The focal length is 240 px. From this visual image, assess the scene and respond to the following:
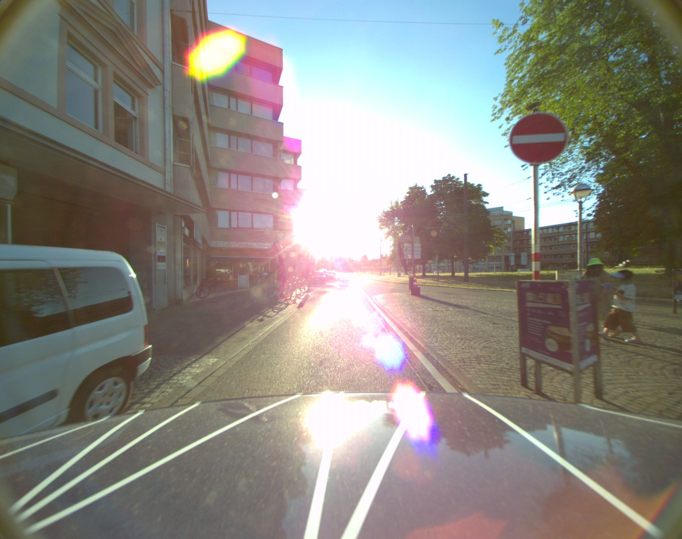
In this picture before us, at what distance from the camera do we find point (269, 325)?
7.50 m

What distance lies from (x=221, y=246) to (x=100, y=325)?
2281cm

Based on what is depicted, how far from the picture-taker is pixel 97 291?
7.87 ft

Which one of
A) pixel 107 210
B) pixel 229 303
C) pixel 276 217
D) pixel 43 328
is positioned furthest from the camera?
pixel 276 217

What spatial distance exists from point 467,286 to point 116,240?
22.8 metres

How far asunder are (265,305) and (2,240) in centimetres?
753

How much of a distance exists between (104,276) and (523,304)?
15.0ft

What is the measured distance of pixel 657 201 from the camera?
1388 cm

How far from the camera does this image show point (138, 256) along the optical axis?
8.19 m

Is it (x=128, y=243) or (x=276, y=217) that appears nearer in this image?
(x=128, y=243)

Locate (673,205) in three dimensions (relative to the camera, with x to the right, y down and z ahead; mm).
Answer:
(19602, -3919, 14165)

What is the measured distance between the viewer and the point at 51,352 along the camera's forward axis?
199 centimetres

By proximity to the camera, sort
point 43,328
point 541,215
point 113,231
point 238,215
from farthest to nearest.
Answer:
point 238,215, point 113,231, point 541,215, point 43,328

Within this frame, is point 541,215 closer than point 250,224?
Yes

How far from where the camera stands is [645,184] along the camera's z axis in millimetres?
15211

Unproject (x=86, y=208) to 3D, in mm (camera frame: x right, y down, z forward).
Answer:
(-8111, -2013, 7586)

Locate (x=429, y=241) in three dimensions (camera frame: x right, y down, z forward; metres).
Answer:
(12.62, -4.44, 34.51)

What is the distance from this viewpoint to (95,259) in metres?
8.49

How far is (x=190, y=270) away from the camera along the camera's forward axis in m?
12.4

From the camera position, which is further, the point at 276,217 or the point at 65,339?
the point at 276,217

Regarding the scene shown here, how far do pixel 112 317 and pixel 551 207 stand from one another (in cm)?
472

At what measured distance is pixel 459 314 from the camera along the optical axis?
8.02m

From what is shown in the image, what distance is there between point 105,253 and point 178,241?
7.26ft
